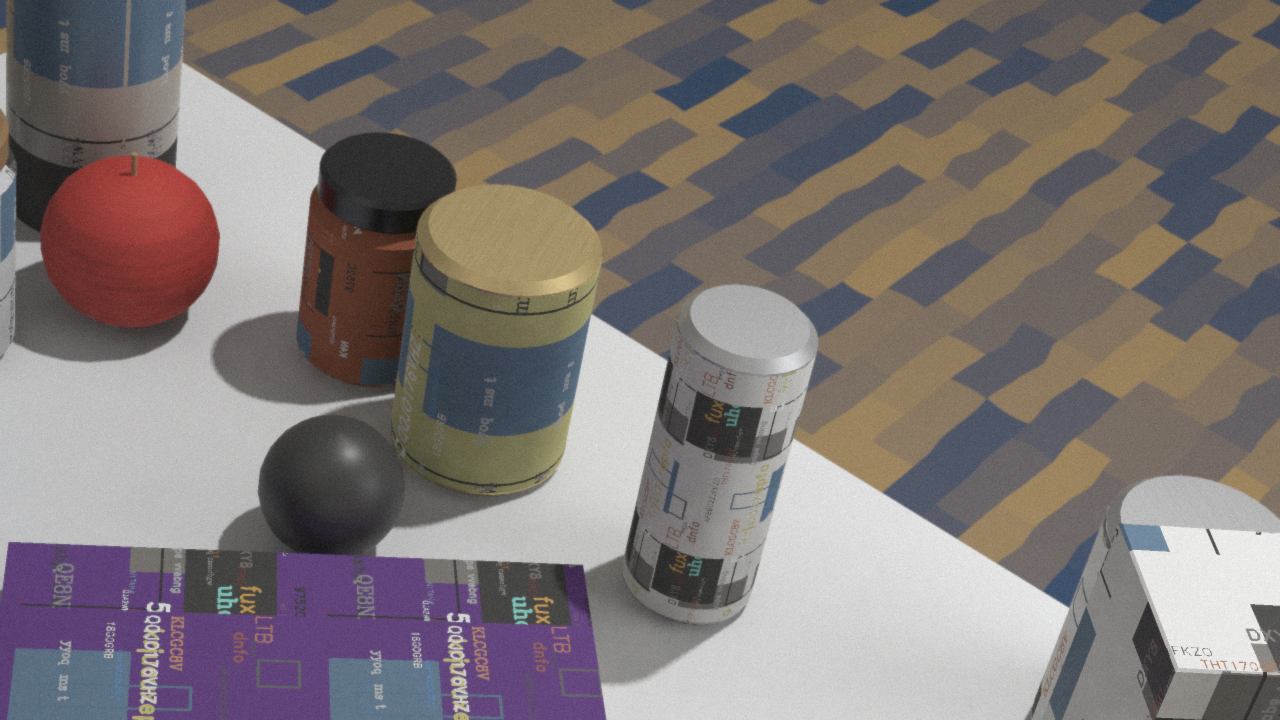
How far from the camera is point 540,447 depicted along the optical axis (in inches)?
37.59

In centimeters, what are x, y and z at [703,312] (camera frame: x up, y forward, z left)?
(1.7, 86.1, -2.3)

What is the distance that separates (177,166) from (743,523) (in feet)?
1.24

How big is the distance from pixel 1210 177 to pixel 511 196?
1916 mm

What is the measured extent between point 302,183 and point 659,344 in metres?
1.17

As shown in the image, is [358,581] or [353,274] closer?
[358,581]

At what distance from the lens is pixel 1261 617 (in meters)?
0.66

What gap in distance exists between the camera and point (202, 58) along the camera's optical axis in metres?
2.55

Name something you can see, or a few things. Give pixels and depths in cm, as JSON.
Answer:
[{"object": "ball", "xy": [331, 486], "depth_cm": 88.1}, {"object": "jar", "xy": [365, 252], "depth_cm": 95.8}]

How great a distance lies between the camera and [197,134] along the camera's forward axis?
3.736 ft

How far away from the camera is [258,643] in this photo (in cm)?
84.2

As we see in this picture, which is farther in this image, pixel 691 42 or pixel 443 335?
pixel 691 42

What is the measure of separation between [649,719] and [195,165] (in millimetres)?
394

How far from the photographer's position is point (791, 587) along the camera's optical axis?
3.121 ft

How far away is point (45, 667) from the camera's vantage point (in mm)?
816

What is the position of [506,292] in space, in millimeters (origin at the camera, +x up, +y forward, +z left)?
(26, 897, 51)

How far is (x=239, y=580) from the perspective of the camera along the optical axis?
866 millimetres

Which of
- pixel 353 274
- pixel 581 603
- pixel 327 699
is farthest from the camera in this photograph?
pixel 353 274
